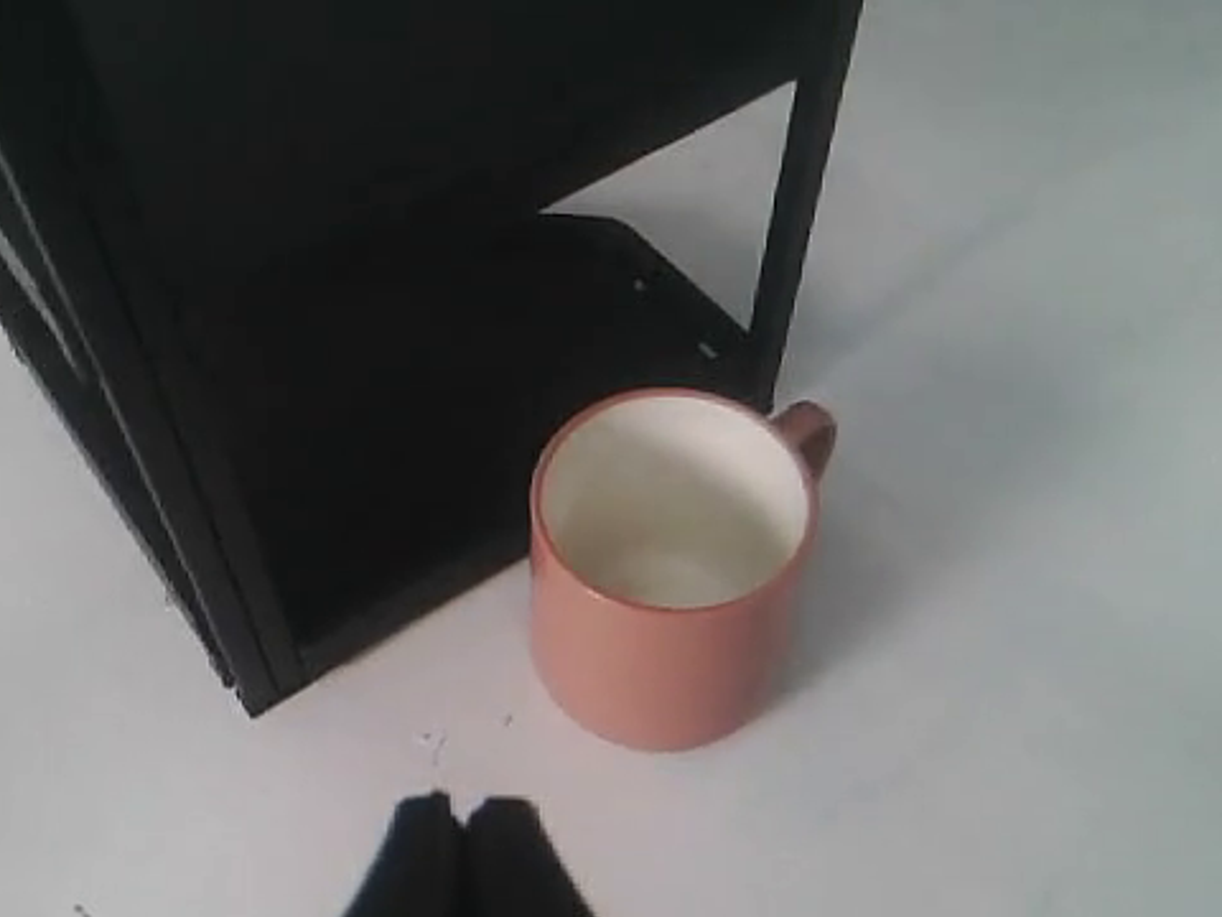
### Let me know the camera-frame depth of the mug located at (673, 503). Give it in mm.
roughly 419 millimeters

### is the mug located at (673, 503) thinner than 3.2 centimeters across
no

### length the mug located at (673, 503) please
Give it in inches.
roughly 4.4 inches

